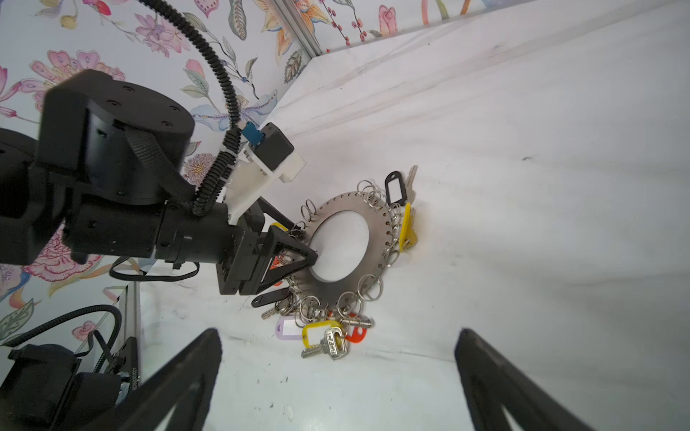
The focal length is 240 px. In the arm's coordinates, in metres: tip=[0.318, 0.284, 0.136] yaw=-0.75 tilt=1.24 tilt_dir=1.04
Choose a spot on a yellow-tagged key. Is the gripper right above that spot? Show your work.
Yellow-tagged key: pixel (408, 237)
Where the gripper would land: (425, 378)
Error right in the image ≈ 0.013 m (measured in the arm's xy plane; from this camera angle, the point appears left of the landing spot)
Error up in the image ≈ 0.105 m
Image right, in the arm's axes = (cos(yaw), sin(yaw)) = (cos(-0.75), sin(-0.75)) = (0.732, -0.682)
Image up, in the arm's axes = (-sin(yaw), cos(yaw)) = (0.682, 0.732)
Move = error right × image right + error up × image up = 0.013 × (0.732, -0.682) + 0.105 × (0.682, 0.732) = (0.081, 0.068) m
Goal = tip + move = (0.318, 0.284) + (0.081, 0.068) = (0.399, 0.352) m
Distance to move = √(0.081² + 0.068²) = 0.106 m
Lined up (within 0.02 m)? 0.106 ≥ 0.02, so no
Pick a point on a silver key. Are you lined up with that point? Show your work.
Silver key: pixel (410, 193)
Where the gripper would land: (425, 378)
Error right in the image ≈ 0.025 m (measured in the arm's xy plane; from this camera angle, the point appears left of the landing spot)
Error up in the image ≈ 0.155 m
Image right, in the arm's axes = (cos(yaw), sin(yaw)) = (cos(-0.75), sin(-0.75)) = (0.732, -0.682)
Image up, in the arm's axes = (-sin(yaw), cos(yaw)) = (0.682, 0.732)
Move = error right × image right + error up × image up = 0.025 × (0.732, -0.682) + 0.155 × (0.682, 0.732) = (0.124, 0.096) m
Goal = tip + move = (0.318, 0.284) + (0.124, 0.096) = (0.442, 0.380) m
Distance to move = √(0.124² + 0.096²) = 0.157 m
Lined up (within 0.02 m)? 0.157 ≥ 0.02, so no
